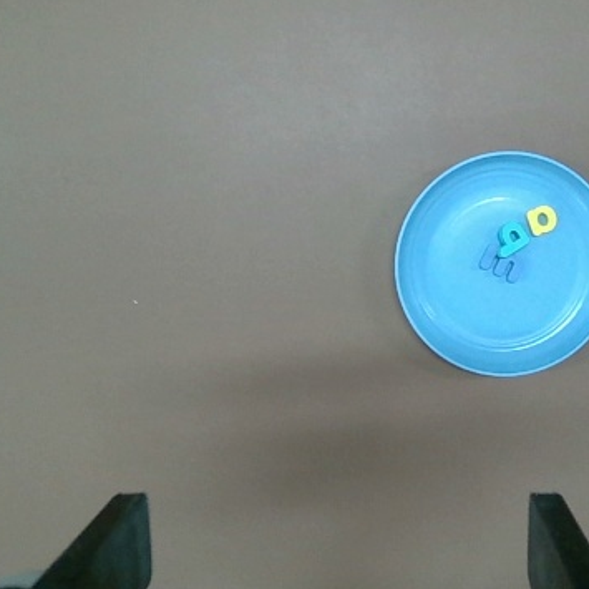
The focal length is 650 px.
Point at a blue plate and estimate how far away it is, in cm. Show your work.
Position in the image: (506, 316)
Opposite edges: (506, 153), (506, 375)
Size in the image = 375 - 153 = 222 px
Actual size ≈ 19.6 cm
Depth = focal length · actual size / size in the image = 650 · 19.6 / 222 = 57.4 cm
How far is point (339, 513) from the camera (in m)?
0.602
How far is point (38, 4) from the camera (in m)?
0.554
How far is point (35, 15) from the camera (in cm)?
55.5
